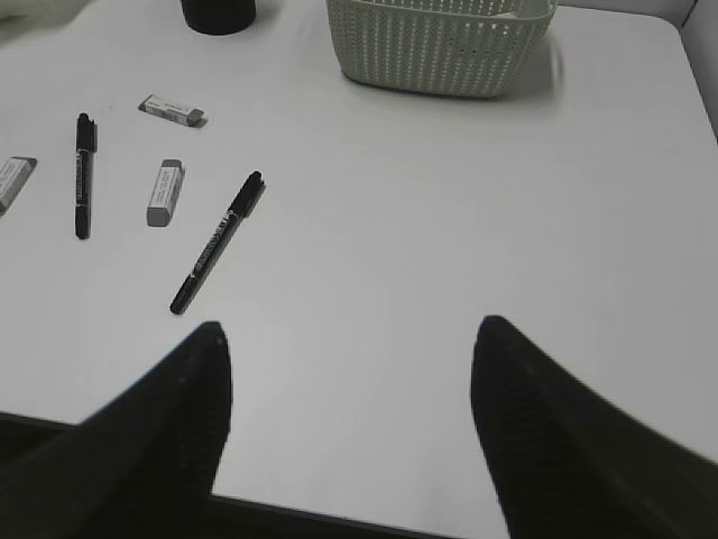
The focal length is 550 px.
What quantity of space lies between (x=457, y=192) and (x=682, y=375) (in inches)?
7.95

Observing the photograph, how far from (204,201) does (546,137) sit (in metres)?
0.300

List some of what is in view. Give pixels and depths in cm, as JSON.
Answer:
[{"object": "pen", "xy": [215, 240], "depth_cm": 40.2}, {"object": "eraser", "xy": [164, 191], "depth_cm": 42.6}, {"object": "basket", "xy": [438, 46], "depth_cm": 47.8}]

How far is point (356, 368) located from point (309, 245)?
105 mm

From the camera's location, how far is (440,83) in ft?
1.675

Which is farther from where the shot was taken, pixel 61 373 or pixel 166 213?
pixel 166 213

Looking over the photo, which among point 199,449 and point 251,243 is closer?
point 199,449

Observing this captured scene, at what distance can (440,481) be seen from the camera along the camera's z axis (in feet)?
1.026

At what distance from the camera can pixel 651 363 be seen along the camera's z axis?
1.180ft

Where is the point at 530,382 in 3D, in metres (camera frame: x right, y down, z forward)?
(0.028, 0.022, 0.091)

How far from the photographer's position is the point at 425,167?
464 millimetres

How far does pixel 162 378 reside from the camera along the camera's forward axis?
0.091 m

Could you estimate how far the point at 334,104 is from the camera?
1.679 feet

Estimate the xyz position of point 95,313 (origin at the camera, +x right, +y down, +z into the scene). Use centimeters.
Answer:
(-17.8, 4.4, 37.2)

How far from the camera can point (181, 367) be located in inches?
3.74

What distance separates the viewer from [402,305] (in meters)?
0.381

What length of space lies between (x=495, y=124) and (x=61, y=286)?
1.236ft

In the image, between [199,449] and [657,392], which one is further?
[657,392]
